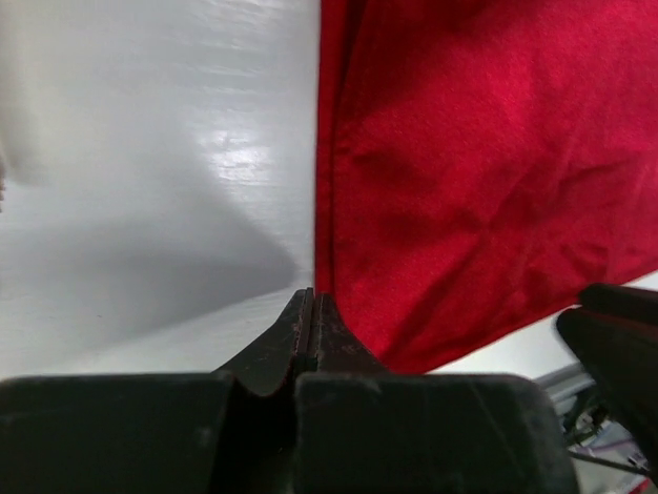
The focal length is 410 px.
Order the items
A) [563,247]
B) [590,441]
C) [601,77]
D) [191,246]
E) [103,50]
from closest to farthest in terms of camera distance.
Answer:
[103,50] < [191,246] < [601,77] < [563,247] < [590,441]

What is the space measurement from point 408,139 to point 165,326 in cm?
10.8

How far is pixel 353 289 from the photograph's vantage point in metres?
0.17

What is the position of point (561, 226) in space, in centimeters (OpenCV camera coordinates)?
(13.2, -1.2, 23.2)

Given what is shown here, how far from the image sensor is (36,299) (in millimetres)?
115

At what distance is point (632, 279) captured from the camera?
0.32 meters

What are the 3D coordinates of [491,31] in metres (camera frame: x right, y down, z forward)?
(0.058, -0.077, 0.146)

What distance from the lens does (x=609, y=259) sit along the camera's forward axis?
0.28 metres

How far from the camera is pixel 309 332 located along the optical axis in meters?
0.10

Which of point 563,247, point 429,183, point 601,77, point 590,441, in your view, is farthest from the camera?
point 590,441

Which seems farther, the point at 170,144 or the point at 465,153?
the point at 465,153

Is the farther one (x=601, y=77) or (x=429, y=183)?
(x=601, y=77)

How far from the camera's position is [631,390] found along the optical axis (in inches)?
4.75

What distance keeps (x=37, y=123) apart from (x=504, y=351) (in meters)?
0.27

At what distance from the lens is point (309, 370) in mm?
79

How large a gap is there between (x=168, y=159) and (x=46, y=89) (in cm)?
3.1

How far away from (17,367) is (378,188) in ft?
0.43

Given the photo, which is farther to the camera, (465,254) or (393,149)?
(465,254)

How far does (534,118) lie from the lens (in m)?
0.18

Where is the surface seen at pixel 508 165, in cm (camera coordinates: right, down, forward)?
(8.1, -3.7, 18.5)

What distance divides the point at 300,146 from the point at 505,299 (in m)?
0.17

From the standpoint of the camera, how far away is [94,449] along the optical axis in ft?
0.10

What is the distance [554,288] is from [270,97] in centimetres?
22.7
